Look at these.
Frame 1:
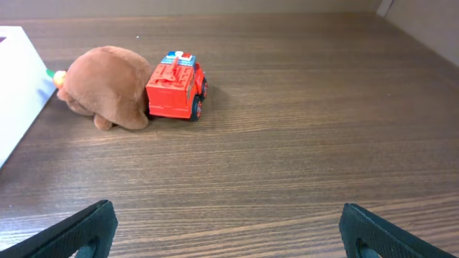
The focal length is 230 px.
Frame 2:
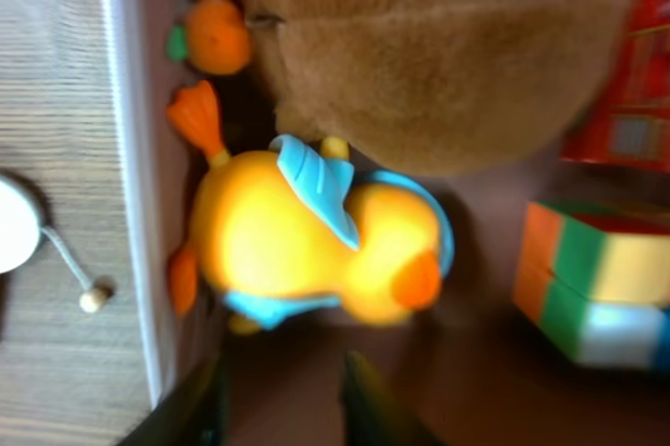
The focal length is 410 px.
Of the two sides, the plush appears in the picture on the right.
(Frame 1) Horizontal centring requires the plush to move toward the right.
